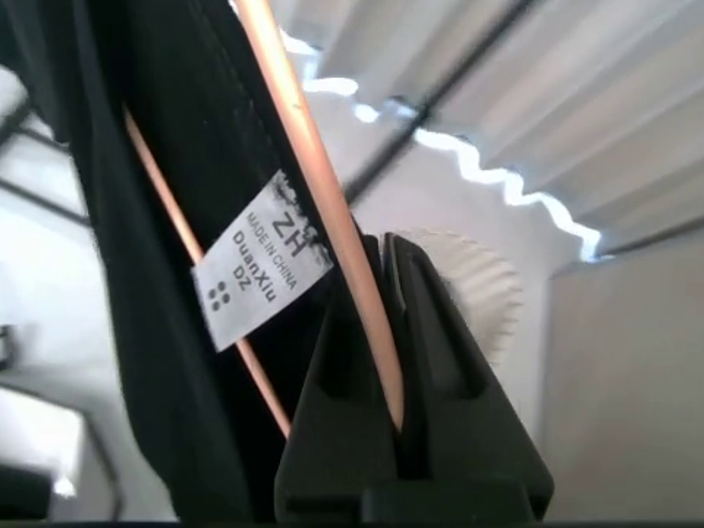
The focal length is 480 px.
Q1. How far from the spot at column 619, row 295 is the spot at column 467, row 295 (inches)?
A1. Close to 25.3 inches.

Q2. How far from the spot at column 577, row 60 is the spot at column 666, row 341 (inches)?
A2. Close to 29.8 inches.

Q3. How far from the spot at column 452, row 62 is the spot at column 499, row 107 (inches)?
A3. Close to 8.3 inches.

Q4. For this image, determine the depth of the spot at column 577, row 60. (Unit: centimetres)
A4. That's 119.8 centimetres.

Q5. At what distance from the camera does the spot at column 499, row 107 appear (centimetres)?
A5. It's about 144.0 centimetres away.

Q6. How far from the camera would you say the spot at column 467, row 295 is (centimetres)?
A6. Approximately 106.1 centimetres.

